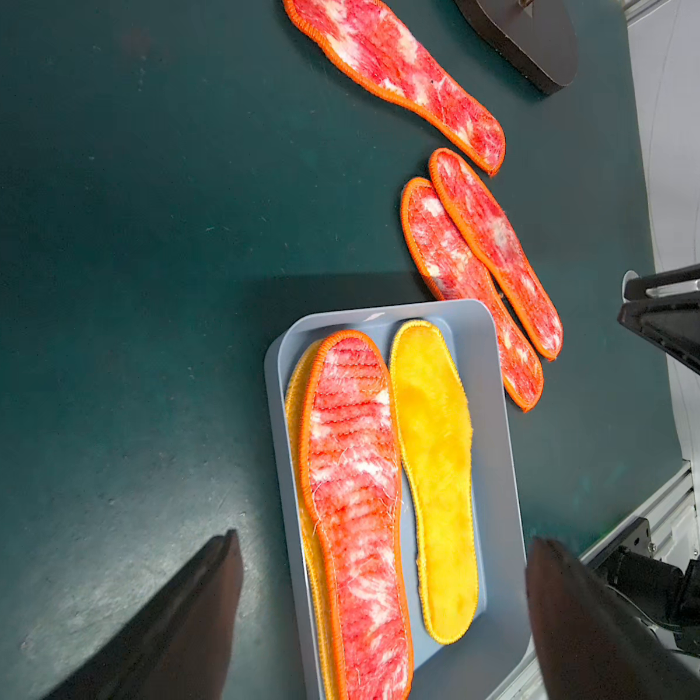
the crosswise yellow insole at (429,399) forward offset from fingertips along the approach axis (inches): 7.4
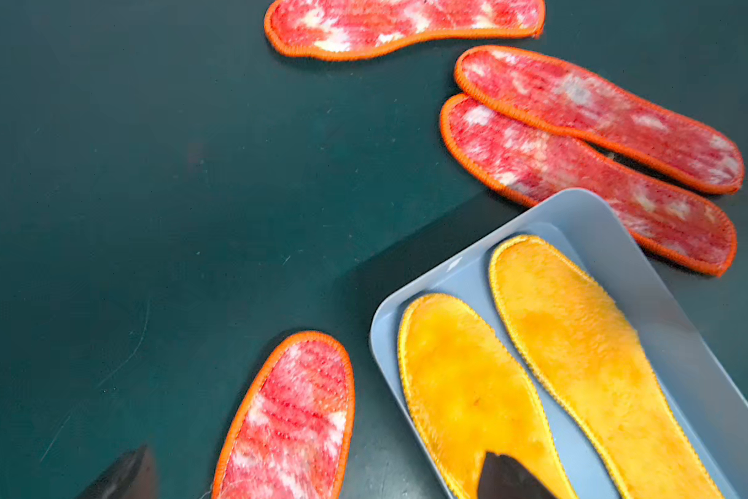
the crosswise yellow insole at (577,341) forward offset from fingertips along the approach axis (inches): 6.1
